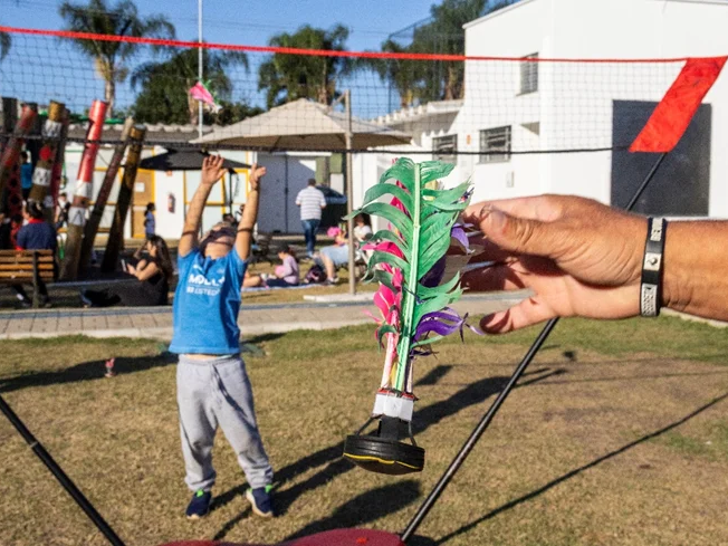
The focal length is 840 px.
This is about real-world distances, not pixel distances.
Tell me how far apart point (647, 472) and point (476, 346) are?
4.25m

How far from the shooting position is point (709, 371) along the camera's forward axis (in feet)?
28.7

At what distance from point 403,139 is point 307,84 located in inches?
1381

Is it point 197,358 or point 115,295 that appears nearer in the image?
point 197,358

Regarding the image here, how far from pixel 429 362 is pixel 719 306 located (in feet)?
23.3

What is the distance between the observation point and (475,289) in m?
2.45

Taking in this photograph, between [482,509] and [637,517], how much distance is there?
908 millimetres

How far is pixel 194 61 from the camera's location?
39042 mm

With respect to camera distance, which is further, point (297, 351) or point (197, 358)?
point (297, 351)

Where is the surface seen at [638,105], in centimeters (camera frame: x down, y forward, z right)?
(-310, 1555, 508)

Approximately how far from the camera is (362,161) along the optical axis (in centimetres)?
2520

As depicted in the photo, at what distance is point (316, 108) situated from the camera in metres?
16.2

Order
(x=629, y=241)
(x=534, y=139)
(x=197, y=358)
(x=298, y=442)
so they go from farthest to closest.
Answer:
(x=534, y=139)
(x=298, y=442)
(x=197, y=358)
(x=629, y=241)

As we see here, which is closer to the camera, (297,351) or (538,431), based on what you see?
(538,431)

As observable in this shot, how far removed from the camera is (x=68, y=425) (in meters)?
6.80

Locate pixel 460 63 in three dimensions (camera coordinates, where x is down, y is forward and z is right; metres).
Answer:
(-7.73, 30.88, 3.56)

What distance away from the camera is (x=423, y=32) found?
22105mm

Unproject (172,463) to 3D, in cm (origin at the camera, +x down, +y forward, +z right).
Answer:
(135, 593, -136)

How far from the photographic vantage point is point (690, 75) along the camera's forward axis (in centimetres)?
423

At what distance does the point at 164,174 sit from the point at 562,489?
2568cm

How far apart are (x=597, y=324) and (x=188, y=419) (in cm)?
749

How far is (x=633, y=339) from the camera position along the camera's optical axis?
10.3 metres

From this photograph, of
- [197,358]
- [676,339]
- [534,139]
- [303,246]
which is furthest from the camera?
[303,246]
